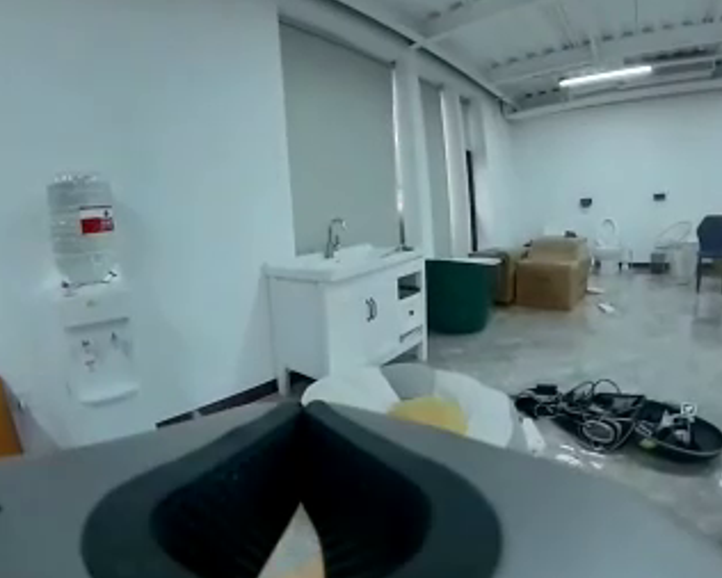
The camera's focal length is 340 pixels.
How much farther point (485, 300) is than point (298, 172) from the camera: 0.62 metres.
From the lens, point (458, 190) is about 3.94 metres away.
The picture puts point (519, 362) at a depth of 2.31 metres.
From the viewpoint of this photo, point (37, 177) is 0.97 metres away.
